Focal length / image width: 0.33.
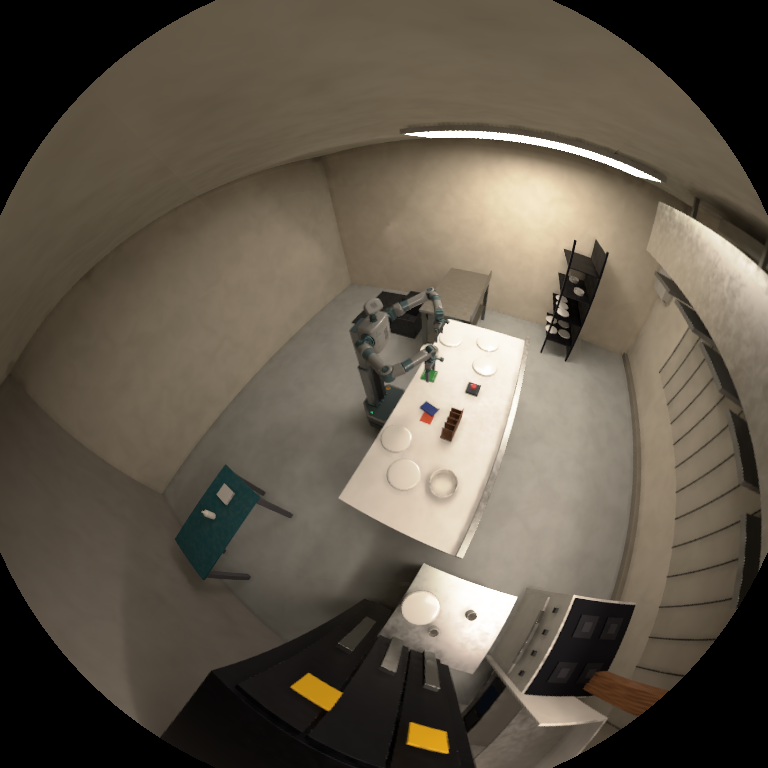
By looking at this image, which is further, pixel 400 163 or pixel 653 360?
pixel 400 163

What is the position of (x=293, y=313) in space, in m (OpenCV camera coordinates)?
(-1.731, -1.348, 4.494)

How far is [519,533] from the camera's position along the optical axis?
2066mm

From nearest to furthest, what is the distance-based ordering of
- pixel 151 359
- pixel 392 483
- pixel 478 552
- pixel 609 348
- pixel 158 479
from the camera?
pixel 392 483 → pixel 478 552 → pixel 151 359 → pixel 158 479 → pixel 609 348

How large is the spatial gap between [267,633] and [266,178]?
19.820 feet

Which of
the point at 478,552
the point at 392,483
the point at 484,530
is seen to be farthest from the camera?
the point at 484,530

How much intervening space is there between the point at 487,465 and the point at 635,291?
3.894 metres

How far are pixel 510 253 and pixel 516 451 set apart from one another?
3.046 m

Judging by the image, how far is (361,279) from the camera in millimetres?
5460

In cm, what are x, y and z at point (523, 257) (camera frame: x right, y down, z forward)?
(225.0, -204.0, 329.1)

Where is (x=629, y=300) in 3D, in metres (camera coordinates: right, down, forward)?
(4.002, -1.361, 2.559)

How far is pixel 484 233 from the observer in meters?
3.351

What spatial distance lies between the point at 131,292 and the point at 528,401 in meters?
5.361

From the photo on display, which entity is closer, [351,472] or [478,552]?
[478,552]

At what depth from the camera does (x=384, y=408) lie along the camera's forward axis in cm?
301.9

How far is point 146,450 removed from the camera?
8.069 ft

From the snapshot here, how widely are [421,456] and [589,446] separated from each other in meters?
2.478

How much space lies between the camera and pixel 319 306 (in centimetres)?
505.9

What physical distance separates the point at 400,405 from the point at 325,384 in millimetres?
1850

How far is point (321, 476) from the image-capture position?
2824 millimetres

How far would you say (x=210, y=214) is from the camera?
233.3 centimetres

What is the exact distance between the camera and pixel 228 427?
3.462 meters

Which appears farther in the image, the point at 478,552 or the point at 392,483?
the point at 478,552
